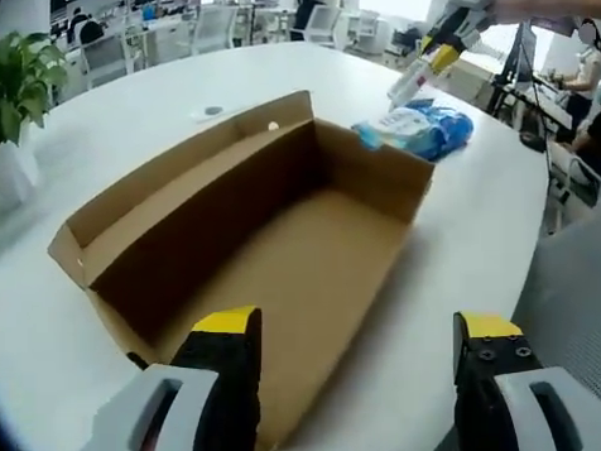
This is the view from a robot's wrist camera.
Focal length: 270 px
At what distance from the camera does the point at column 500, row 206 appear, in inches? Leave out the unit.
13.3
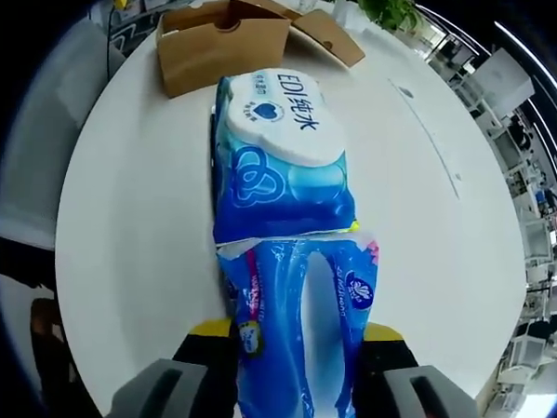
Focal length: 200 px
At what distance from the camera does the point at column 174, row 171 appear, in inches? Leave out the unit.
6.2
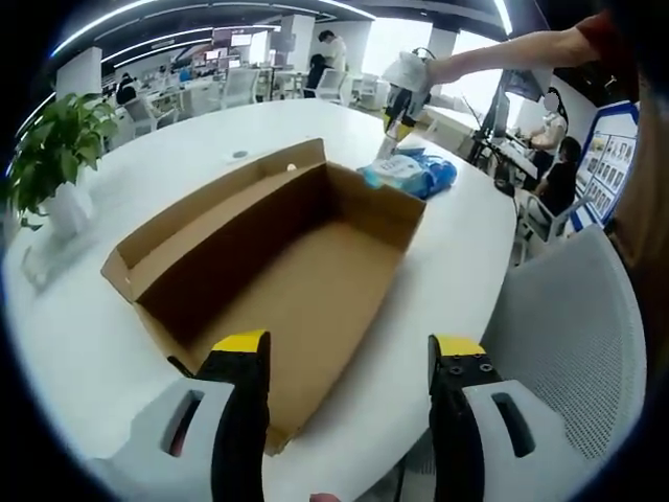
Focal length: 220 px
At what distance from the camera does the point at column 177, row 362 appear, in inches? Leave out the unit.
4.0
